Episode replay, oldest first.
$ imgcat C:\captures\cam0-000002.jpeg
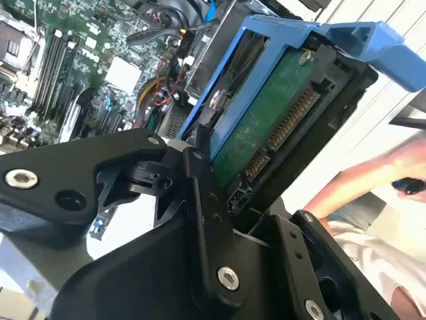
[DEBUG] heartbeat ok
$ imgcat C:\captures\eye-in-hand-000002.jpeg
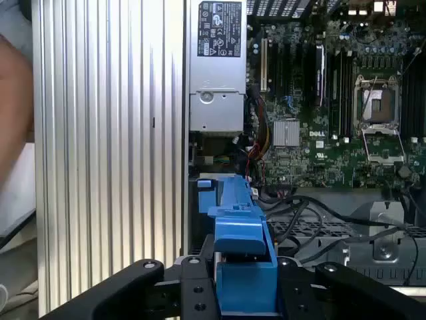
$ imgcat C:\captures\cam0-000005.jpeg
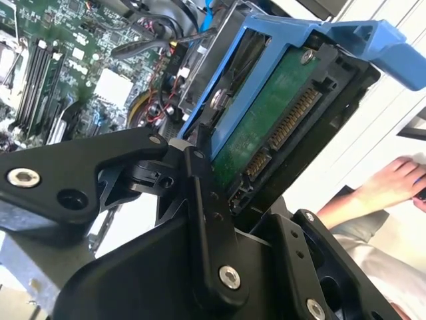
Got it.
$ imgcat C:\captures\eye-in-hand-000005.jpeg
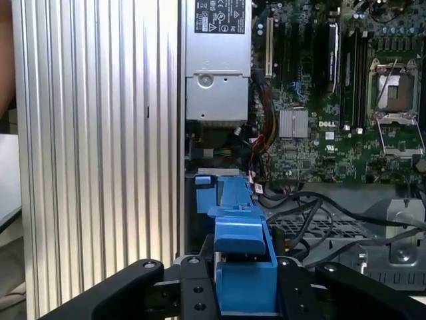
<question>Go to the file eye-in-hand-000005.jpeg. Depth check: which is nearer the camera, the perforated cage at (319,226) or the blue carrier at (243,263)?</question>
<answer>blue carrier</answer>
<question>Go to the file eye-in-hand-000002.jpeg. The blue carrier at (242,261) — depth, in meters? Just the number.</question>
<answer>0.105</answer>
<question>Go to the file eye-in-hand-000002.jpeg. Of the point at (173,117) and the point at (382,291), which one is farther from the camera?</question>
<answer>point at (173,117)</answer>
